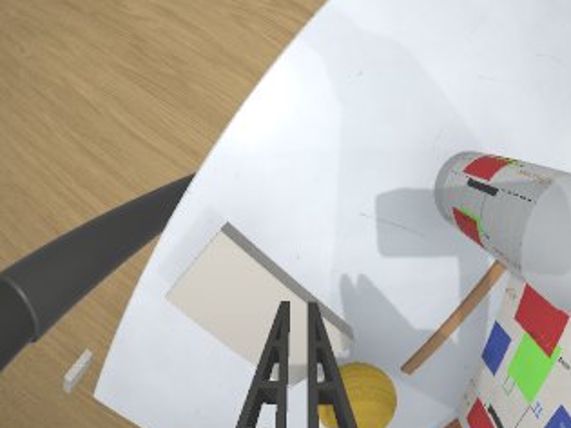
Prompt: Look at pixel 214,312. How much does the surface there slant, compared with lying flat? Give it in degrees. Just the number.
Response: 0

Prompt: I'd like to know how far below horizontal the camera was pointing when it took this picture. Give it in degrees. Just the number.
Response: 74

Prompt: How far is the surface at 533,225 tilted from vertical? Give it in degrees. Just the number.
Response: 0

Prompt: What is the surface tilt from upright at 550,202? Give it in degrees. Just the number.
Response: 0

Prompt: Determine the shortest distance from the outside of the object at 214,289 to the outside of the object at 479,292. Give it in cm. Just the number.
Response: 6.8

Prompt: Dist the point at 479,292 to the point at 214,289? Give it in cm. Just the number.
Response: 20.7

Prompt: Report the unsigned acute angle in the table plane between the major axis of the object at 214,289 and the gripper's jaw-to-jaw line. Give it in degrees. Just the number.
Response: 43

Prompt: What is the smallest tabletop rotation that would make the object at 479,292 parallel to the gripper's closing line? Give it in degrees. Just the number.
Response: 59

